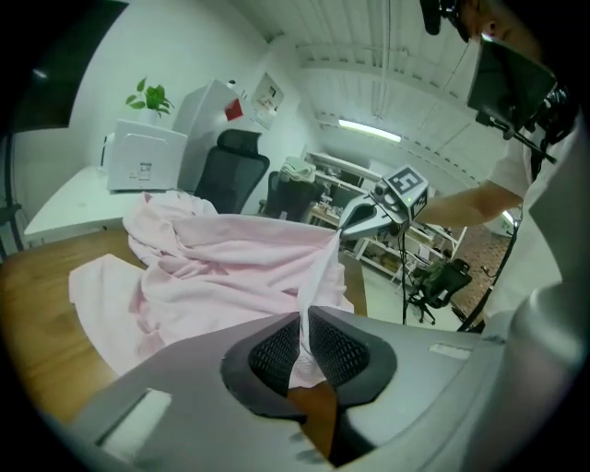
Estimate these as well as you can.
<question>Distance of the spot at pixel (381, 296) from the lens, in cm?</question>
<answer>Estimated at 193.2 centimetres.</answer>
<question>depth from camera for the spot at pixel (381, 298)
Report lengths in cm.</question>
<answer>188.1 centimetres, roughly.</answer>
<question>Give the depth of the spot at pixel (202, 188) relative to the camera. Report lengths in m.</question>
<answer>Maybe 0.851 metres.</answer>
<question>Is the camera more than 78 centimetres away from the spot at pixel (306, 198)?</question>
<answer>yes</answer>
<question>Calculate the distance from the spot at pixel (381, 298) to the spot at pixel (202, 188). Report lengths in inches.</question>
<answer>That's roughly 101.3 inches.</answer>
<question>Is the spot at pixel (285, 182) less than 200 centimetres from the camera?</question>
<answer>yes</answer>
